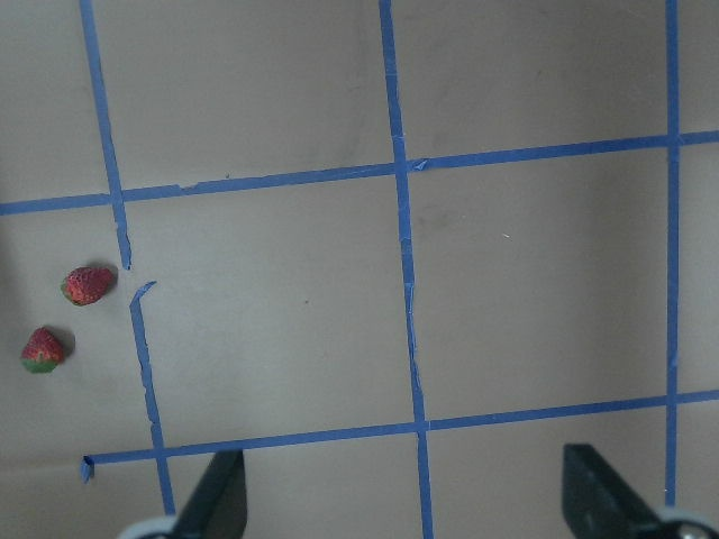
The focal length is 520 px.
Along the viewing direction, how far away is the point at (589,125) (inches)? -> ~17.4 inches
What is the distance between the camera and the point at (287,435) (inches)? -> ~19.1 inches
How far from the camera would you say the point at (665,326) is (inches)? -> ~18.7 inches
